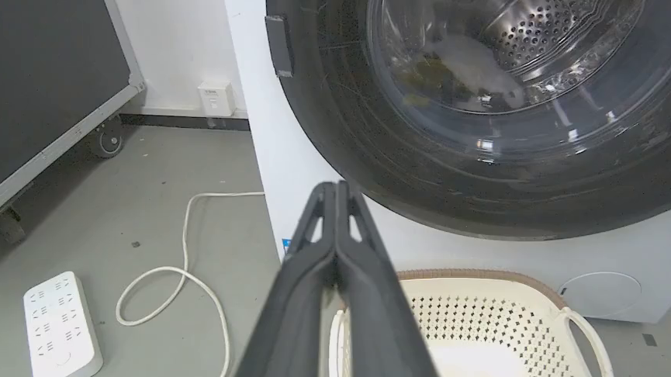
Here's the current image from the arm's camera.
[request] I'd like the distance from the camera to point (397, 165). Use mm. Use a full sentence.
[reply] As far as I can tell, point (397, 165) is 449 millimetres from the camera.
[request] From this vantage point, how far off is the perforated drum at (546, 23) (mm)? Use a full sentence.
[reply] As far as I can tell, the perforated drum at (546, 23) is 378 millimetres from the camera.
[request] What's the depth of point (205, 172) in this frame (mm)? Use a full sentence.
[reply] In this image, the depth of point (205, 172) is roughly 1045 millimetres.
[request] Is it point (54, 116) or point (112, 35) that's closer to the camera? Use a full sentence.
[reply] Out of point (54, 116) and point (112, 35), closest to the camera is point (54, 116).
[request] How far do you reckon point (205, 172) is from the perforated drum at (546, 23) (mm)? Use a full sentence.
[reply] The distance from point (205, 172) to the perforated drum at (546, 23) is 890 millimetres.
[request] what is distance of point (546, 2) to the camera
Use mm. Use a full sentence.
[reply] The distance between the lens and point (546, 2) is 366 millimetres.
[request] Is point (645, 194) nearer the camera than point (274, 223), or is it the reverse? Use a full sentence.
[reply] Comparing point (645, 194) with point (274, 223), the nearer to the camera is point (645, 194).
